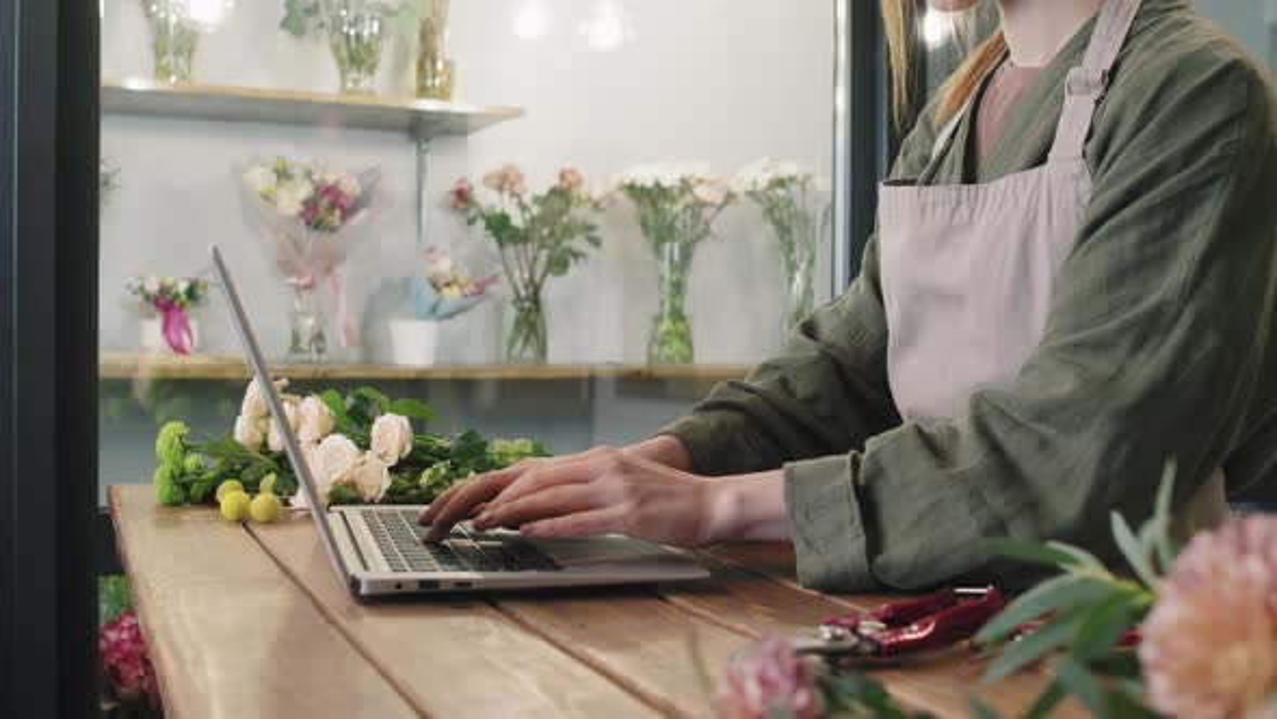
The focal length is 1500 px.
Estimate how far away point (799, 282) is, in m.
3.285
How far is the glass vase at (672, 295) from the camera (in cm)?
321.3
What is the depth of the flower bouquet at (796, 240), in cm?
327.5
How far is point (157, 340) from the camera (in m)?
2.801
